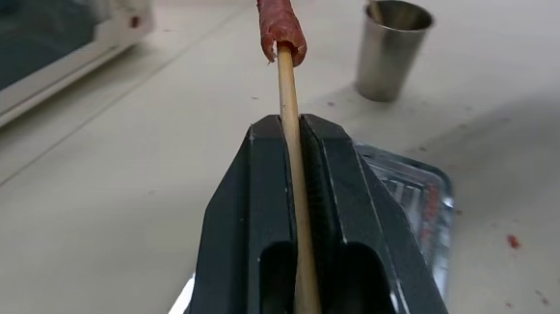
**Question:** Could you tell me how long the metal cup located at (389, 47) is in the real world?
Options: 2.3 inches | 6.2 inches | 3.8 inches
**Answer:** 3.8 inches

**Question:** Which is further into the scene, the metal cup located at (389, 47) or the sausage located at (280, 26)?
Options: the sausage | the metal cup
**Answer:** the metal cup

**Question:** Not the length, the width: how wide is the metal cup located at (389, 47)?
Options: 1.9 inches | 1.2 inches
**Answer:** 1.9 inches

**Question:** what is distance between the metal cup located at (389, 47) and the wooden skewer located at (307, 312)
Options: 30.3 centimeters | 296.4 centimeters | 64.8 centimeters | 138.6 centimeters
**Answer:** 30.3 centimeters

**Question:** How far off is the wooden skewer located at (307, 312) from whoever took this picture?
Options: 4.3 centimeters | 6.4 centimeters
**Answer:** 6.4 centimeters

